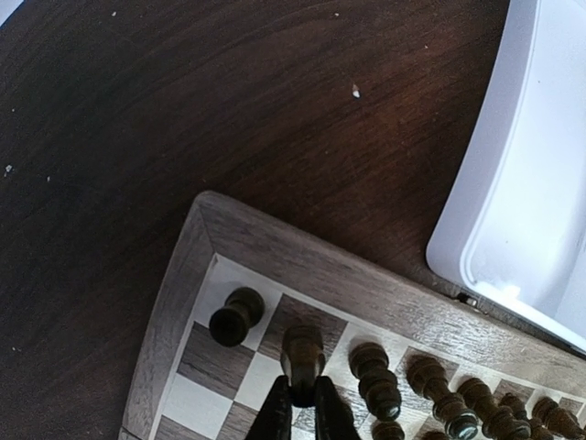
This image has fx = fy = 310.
Question: How far into the scene is the spot at pixel (507, 346), counting from the camera?
Answer: approximately 4.9 inches

Question: At what distance from the camera does the spot at pixel (343, 141) appear?
Answer: approximately 5.9 inches

Question: Tell me if the spot at pixel (518, 268) is nearer to the camera than 10 inches. Return a boolean.
Answer: true

Question: What's the depth of the spot at pixel (294, 325) in this frame?
Answer: approximately 4.9 inches

Question: How far off is the spot at pixel (136, 410) from whoever took this picture?
Answer: approximately 5.1 inches

Question: What's the camera depth reading for the spot at pixel (75, 307)?
Answer: approximately 6.2 inches

Question: Where along the depth axis is the spot at pixel (57, 319), counting from the camera?
Answer: approximately 6.2 inches

Question: distance the spot at pixel (507, 346) and the spot at pixel (518, 268)
Answer: approximately 1.8 inches

